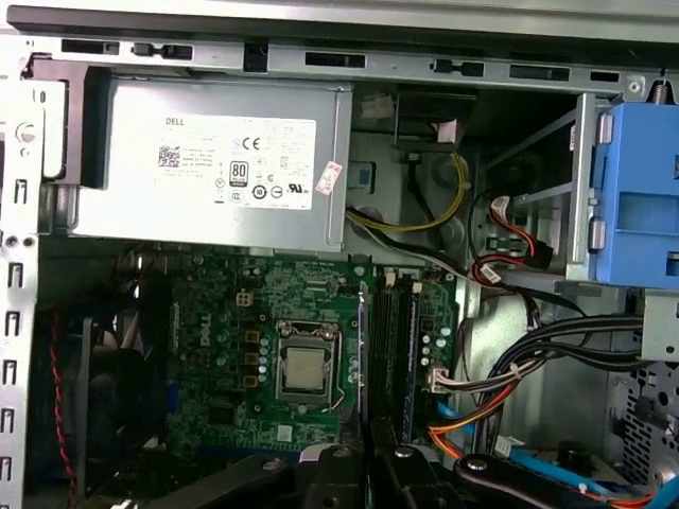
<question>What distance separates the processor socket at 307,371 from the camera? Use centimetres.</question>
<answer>33.6 cm</answer>
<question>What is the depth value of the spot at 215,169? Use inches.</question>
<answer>7.8 in</answer>
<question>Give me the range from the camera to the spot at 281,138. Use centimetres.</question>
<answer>19.8 cm</answer>
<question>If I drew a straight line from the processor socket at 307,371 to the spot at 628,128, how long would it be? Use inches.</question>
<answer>10.3 in</answer>
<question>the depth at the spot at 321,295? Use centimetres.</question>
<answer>34.1 cm</answer>
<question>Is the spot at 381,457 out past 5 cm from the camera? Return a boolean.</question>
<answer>true</answer>
